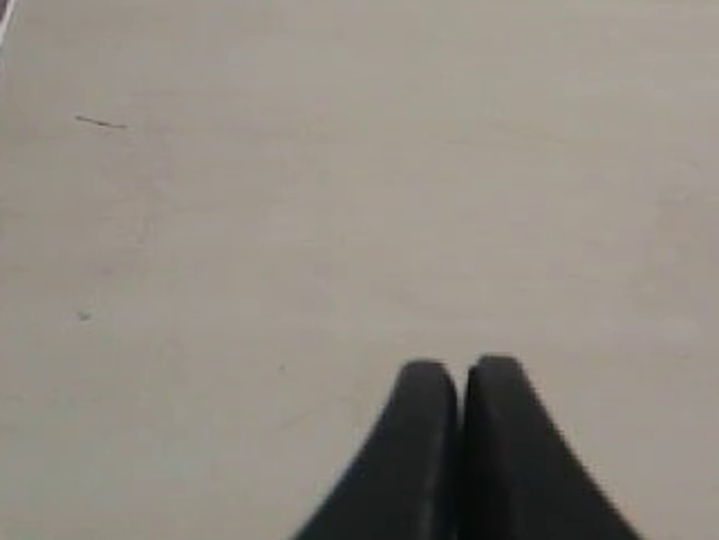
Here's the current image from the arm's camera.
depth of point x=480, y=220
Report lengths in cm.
Somewhere near 42.3 centimetres.

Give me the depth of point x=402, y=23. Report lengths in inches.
Looks like 21.3 inches.

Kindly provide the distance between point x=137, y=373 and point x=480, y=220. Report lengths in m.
They're about 0.138 metres apart.

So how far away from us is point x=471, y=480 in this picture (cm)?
It's about 9.9 centimetres away.

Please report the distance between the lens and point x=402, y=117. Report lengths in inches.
I'd estimate 18.8 inches.

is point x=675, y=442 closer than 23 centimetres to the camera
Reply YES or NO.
NO

